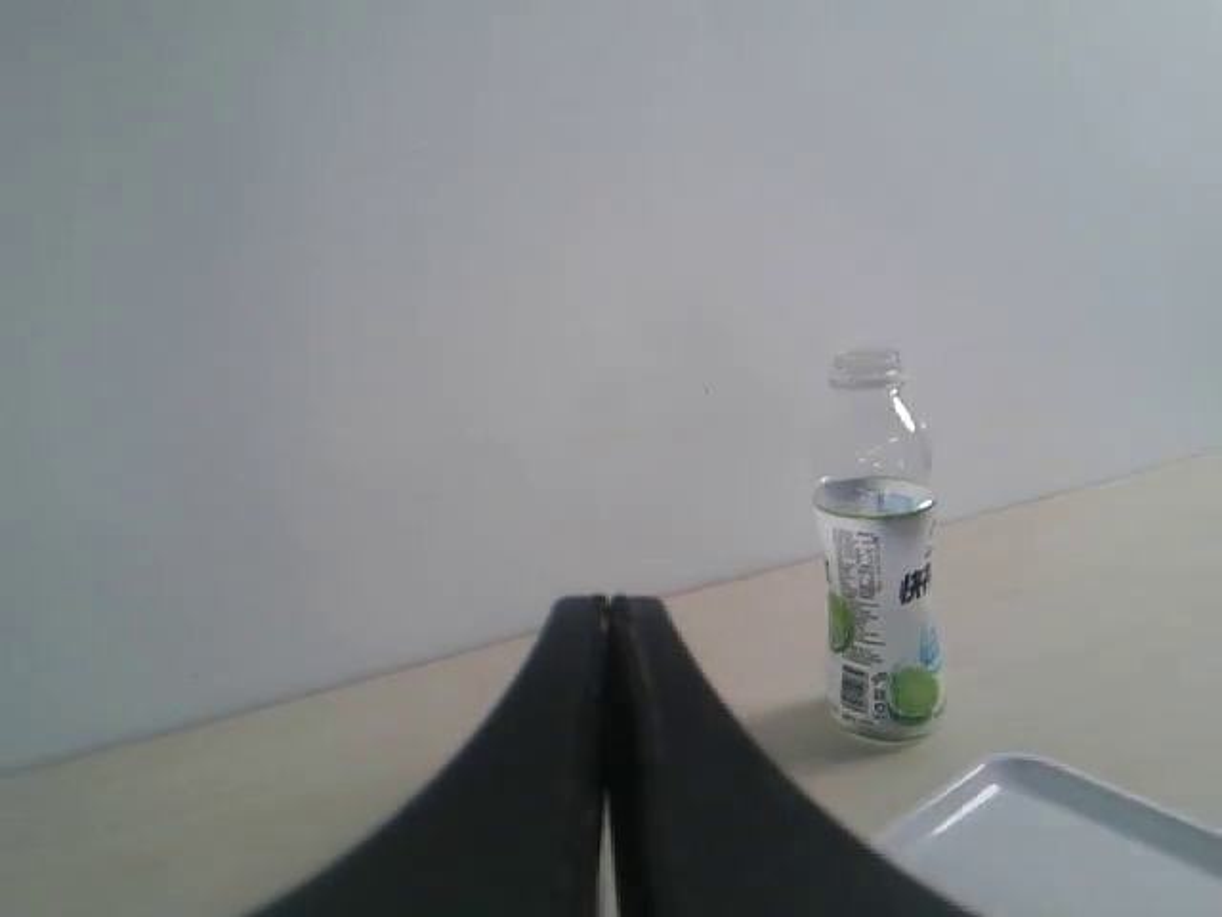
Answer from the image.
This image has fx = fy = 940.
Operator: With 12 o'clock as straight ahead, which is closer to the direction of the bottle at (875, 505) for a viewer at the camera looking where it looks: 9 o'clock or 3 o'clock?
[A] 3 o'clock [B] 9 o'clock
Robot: [A]
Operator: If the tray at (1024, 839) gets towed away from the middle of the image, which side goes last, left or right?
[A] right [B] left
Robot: [B]
